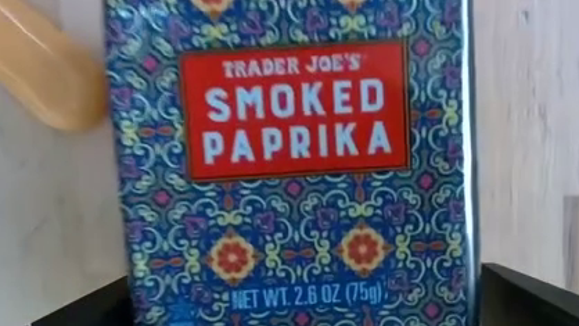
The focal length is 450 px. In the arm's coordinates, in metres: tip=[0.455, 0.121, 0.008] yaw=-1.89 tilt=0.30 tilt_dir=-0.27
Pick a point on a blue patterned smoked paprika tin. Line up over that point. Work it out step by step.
Blue patterned smoked paprika tin: pixel (295, 175)
Going straight down, the gripper lands at: (329, 289)
Offset right in the picture ≈ -0.009 m
Offset up in the picture ≈ 0.027 m
Picture right, in the arm's axes = (cos(yaw), sin(yaw)) = (cos(-1.89), sin(-1.89)) = (-0.314, -0.949)
Picture up, in the arm's axes = (-sin(yaw), cos(yaw)) = (0.949, -0.314)
Move = offset right × picture right + offset up × picture up = -0.009 × (-0.314, -0.949) + 0.027 × (0.949, -0.314) = (0.028, 0.000) m
Target = tip + move = (0.455, 0.121) + (0.028, 0.000) = (0.483, 0.121) m
Distance to move = √(0.028² + 0.000²) = 0.028 m
Already lined up (within 0.02 m)? 0.028 ≥ 0.02, so no
